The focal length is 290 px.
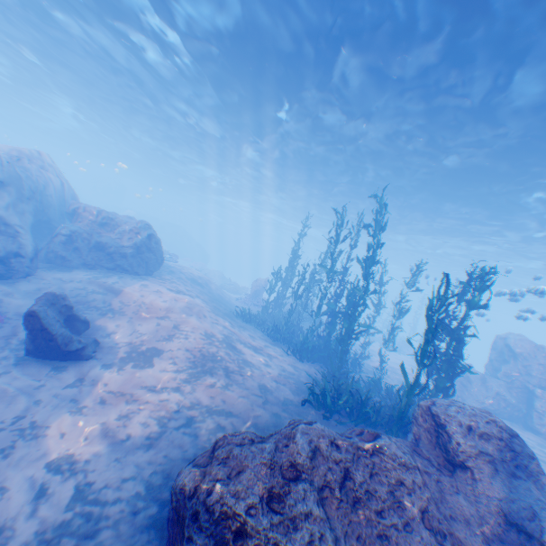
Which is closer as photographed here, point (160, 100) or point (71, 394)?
point (71, 394)

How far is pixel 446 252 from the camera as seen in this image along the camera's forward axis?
33878 mm

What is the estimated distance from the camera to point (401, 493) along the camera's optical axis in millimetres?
4331

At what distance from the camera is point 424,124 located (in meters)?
14.2

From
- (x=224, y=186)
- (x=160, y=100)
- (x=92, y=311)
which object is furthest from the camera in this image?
(x=224, y=186)

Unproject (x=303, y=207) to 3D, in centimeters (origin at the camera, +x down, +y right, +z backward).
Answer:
(-824, 383, -3622)

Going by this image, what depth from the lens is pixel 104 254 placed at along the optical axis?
14175 mm

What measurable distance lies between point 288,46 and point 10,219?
45.0 ft

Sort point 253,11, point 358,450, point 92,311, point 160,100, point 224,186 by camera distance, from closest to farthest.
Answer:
point 358,450 → point 92,311 → point 253,11 → point 160,100 → point 224,186

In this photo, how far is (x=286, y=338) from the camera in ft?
47.6

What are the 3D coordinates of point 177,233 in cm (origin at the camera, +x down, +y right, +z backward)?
(-680, -1640, -5015)

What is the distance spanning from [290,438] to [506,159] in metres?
17.7

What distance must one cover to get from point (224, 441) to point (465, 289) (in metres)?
9.23

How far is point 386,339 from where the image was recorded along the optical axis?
13348 millimetres

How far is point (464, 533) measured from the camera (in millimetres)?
4167

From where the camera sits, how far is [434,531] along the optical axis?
407 cm

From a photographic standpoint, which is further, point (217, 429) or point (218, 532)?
point (217, 429)

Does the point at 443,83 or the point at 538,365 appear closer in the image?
the point at 443,83

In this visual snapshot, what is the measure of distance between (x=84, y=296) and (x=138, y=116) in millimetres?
21626

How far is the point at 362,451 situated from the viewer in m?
4.64

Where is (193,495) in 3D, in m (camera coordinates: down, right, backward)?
(2.84, -1.01, -3.70)

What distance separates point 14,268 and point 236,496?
12.5 m

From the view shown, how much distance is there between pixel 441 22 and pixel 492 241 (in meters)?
22.3
